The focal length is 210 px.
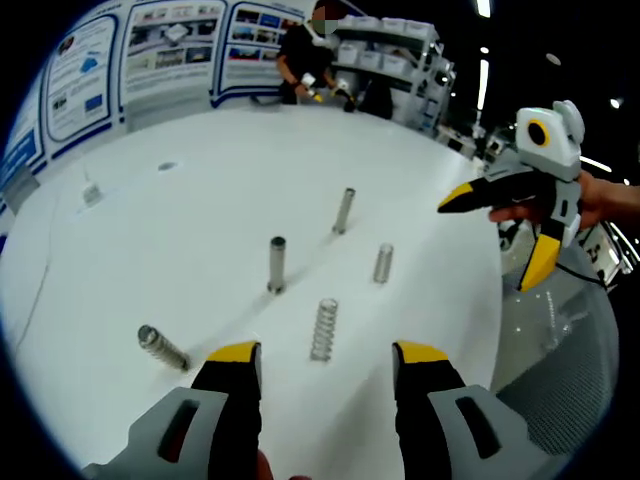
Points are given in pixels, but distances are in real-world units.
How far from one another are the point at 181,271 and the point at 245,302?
0.08 m

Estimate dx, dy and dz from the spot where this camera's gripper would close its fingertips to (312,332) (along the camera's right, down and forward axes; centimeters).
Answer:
(-1.2, 1.3, 4.6)

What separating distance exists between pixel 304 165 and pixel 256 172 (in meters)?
0.10

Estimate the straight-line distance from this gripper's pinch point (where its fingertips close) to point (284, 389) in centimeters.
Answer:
5.5

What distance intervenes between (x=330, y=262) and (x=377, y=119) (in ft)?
4.83

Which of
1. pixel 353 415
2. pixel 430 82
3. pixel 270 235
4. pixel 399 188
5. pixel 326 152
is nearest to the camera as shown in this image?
pixel 353 415

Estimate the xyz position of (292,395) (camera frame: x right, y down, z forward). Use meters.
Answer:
(-0.022, 0.106, 0.121)

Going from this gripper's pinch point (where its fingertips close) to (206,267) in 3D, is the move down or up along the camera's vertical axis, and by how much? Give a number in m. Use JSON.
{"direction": "up", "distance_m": 0.036}

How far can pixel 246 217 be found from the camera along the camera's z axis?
24.9 centimetres

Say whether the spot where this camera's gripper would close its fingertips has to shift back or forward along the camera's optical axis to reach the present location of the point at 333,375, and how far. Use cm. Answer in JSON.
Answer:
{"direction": "forward", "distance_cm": 2.2}

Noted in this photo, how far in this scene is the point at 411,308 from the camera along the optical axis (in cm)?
19.6

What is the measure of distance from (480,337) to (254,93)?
263.2 centimetres

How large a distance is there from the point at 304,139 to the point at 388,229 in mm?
388

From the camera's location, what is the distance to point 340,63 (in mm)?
1825

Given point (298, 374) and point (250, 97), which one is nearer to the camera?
point (298, 374)

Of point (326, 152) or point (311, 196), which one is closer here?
point (311, 196)

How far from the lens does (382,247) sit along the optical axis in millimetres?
242

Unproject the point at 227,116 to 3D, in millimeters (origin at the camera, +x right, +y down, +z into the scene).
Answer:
(-383, -513, 674)

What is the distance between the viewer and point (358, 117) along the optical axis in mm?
1139

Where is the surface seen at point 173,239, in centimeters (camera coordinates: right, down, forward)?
(-17.1, -0.6, 19.9)

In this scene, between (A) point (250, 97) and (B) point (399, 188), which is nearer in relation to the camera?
(B) point (399, 188)

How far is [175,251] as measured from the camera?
0.19 metres

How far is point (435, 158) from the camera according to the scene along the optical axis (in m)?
0.76

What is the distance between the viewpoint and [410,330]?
177 mm

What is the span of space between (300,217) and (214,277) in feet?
0.44

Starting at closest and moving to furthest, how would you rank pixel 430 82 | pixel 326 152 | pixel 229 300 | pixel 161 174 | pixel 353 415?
1. pixel 353 415
2. pixel 229 300
3. pixel 161 174
4. pixel 326 152
5. pixel 430 82

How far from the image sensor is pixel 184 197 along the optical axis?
256 mm
